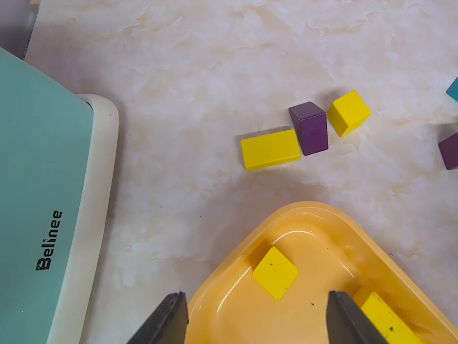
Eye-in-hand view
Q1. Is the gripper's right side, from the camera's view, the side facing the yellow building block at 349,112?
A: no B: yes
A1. B

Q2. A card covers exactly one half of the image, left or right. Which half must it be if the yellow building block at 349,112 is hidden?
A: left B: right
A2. B

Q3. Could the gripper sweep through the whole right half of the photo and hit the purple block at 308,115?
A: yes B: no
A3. A

